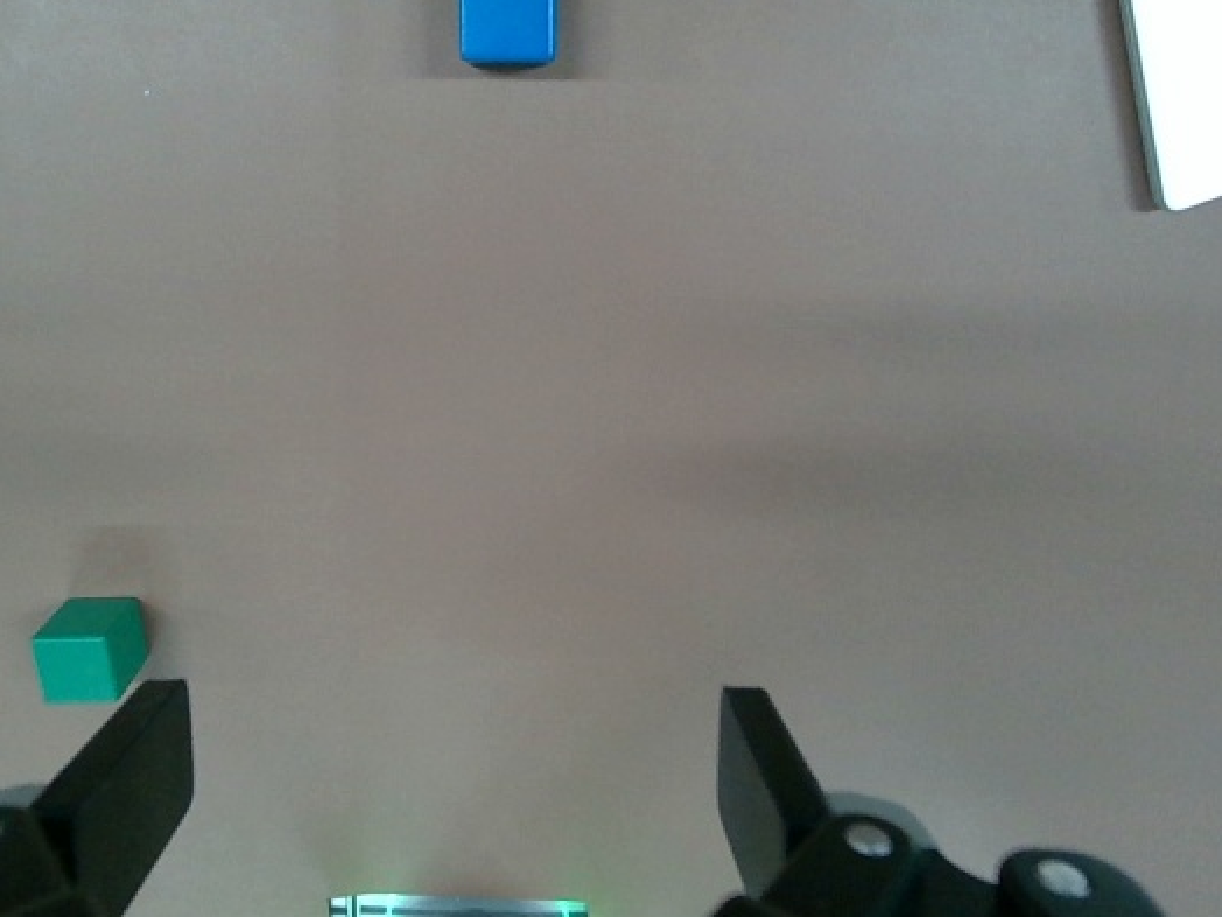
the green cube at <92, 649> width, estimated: 70 millimetres
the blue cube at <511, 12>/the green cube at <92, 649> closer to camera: The blue cube
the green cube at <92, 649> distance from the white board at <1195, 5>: 752 millimetres
